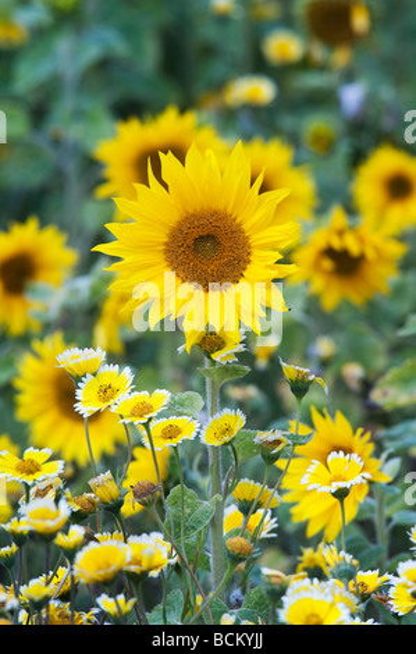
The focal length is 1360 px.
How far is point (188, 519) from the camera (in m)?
0.988
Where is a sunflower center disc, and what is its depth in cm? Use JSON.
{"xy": [208, 249], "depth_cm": 107.0}
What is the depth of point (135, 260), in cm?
105.7
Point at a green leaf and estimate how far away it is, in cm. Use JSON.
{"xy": [191, 511], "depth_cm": 100.9}
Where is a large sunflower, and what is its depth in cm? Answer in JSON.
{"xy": [202, 244], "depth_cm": 107.2}
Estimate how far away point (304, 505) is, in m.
1.121
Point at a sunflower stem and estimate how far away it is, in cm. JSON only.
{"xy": [214, 490], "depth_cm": 101.7}
